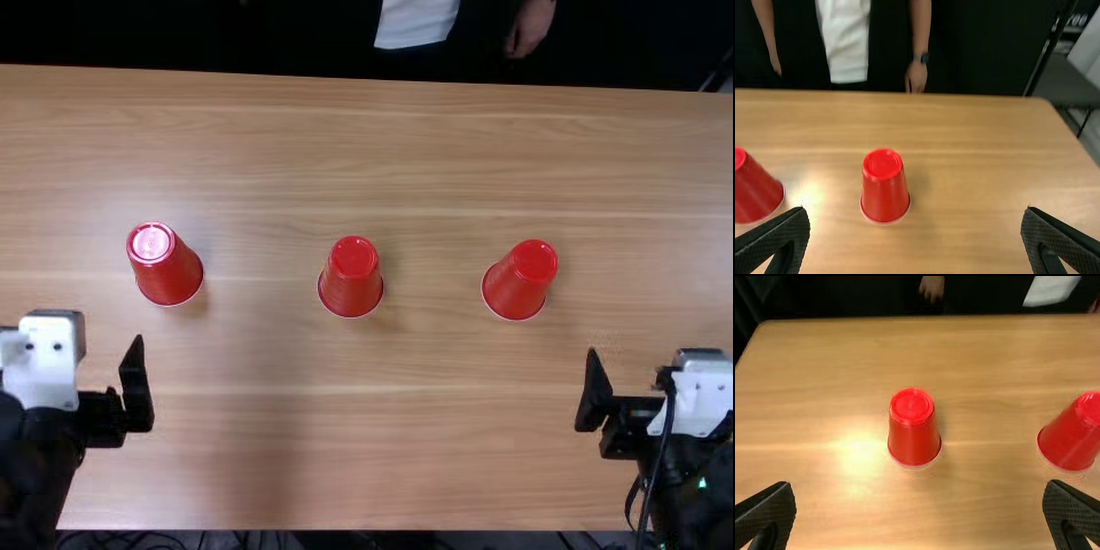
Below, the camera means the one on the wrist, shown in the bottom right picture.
how far apart the light brown wooden table at x=833, y=353 and the spot at pixel x=820, y=445

22.7 centimeters

How much distance separates the camera from the light brown wooden table at x=833, y=353?

58.5 centimeters

How much distance separates the camera from the spot at pixel x=820, y=445?

46.0 centimeters

How much distance separates the camera from the spot at pixel x=774, y=373?

55.6 centimeters

Is the spot at pixel x=889, y=299 more in the foreground than the spot at pixel x=1038, y=392?

nope

Tell me if the spot at pixel x=818, y=448 is nearer to the camera than 33 centimeters.

nope

